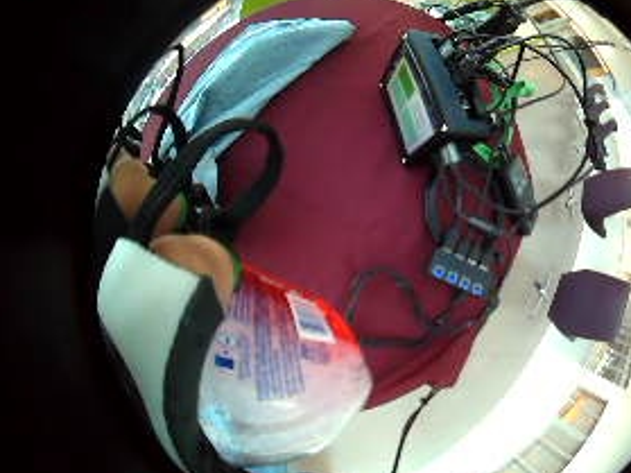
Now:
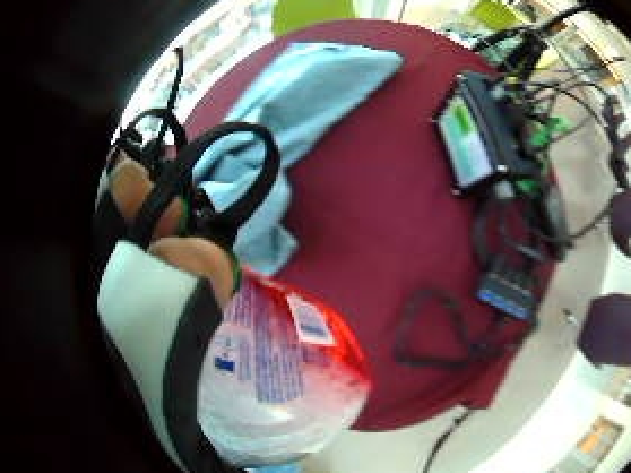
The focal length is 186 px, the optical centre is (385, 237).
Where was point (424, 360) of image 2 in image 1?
[379, 340]
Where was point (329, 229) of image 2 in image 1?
[266, 208]
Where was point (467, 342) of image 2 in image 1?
[424, 320]
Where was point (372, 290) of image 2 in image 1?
[314, 269]
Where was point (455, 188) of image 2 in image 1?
[403, 157]
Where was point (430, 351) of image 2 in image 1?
[385, 331]
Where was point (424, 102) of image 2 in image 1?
[373, 70]
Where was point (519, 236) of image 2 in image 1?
[476, 208]
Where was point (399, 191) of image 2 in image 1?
[338, 162]
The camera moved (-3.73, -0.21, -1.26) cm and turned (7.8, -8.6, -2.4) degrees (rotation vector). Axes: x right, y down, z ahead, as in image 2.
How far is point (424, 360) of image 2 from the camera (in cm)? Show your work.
In image 1: (379, 340)
Lens distortion: too large to triangulate
Depth by eye ≈ 22.3 cm
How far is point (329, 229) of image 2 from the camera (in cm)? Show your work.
In image 1: (266, 208)
Lens distortion: too large to triangulate
Depth by eye ≈ 21.3 cm
